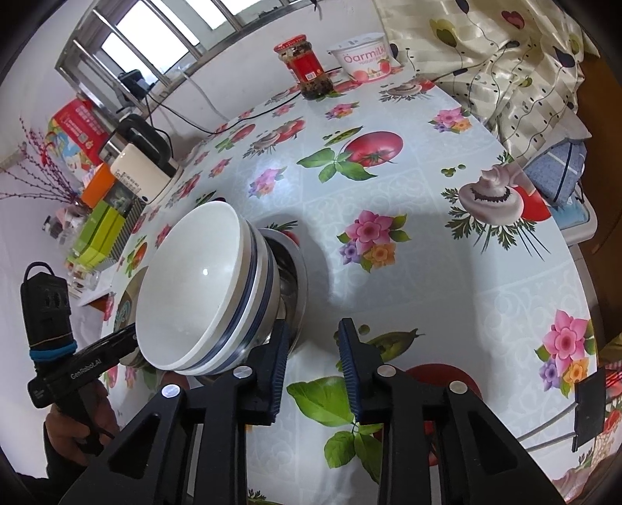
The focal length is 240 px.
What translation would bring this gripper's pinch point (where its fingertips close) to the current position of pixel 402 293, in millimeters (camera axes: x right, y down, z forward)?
(61, -16, 23)

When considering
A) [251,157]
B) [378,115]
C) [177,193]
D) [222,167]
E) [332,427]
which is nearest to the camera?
[332,427]

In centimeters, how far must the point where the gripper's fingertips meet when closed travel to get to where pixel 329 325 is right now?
4.0

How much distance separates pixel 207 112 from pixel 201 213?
64.9 cm

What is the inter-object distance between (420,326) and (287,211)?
17.3cm

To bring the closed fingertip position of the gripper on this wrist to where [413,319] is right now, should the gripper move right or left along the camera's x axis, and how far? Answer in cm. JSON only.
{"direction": "right", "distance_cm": 6.5}

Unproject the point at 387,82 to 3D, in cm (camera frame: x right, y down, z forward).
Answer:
(13.3, -31.6, 31.1)

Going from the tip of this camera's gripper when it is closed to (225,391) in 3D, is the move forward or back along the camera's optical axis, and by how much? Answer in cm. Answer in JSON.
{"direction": "back", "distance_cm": 6.1}

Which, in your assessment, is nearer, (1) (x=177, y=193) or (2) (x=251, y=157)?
(2) (x=251, y=157)

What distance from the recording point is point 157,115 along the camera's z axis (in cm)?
54.8

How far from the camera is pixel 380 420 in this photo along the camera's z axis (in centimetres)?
6.2

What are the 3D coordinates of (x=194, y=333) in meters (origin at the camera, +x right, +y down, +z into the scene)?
(-0.086, 0.052, 0.159)

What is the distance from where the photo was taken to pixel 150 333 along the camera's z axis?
13.4cm

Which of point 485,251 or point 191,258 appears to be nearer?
point 485,251

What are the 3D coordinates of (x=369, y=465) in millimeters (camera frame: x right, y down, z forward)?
(36, 125, 105)

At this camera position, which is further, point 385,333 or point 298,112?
point 298,112

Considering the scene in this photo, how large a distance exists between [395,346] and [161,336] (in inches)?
6.28

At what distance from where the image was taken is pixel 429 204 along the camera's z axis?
173 mm

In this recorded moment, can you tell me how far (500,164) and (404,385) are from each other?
0.205 m

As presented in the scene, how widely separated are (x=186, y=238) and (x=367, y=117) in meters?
0.271

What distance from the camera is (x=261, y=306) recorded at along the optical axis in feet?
0.378

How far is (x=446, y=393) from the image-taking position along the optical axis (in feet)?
0.201

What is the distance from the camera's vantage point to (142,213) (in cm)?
57.7

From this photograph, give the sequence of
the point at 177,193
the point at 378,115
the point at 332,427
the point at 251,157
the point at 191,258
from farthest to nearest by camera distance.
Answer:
the point at 177,193 → the point at 251,157 → the point at 378,115 → the point at 191,258 → the point at 332,427

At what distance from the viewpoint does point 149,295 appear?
0.497 feet

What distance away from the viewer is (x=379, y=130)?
246 millimetres

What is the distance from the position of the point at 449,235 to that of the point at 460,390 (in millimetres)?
123
